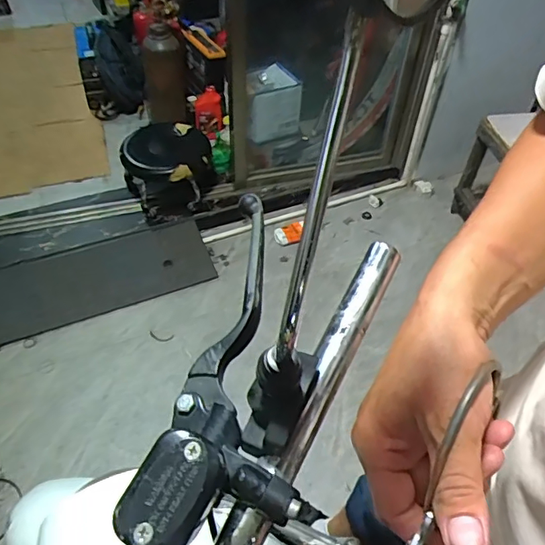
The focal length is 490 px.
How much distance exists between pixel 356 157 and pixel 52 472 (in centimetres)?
149.2

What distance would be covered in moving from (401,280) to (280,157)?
0.718m

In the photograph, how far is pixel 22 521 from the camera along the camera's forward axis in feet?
2.442

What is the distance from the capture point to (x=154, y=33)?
1.824 metres

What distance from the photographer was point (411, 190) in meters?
2.000

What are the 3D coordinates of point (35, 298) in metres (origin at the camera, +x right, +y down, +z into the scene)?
(-0.755, 0.082, 1.558)

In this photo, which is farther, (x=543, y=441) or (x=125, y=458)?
(x=125, y=458)

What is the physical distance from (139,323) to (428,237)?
1.106 m

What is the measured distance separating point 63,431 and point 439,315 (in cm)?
123.8

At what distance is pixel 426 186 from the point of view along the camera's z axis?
200.4cm

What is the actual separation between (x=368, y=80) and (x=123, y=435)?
1.590m

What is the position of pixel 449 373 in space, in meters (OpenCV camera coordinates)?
(0.097, 0.056, 0.269)

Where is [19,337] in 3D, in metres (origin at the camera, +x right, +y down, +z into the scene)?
(-0.774, 0.198, 1.493)

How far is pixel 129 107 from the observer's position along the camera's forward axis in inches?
86.65

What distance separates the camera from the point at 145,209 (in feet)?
5.829

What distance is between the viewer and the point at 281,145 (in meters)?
1.871

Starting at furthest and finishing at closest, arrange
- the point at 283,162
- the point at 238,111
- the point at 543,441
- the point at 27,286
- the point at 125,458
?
the point at 283,162 → the point at 238,111 → the point at 27,286 → the point at 125,458 → the point at 543,441

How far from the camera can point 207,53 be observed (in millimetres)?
1987

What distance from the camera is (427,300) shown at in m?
0.301

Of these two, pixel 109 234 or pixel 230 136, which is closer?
pixel 109 234

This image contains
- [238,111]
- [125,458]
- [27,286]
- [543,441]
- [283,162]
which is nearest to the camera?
[543,441]

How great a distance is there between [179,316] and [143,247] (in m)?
0.305
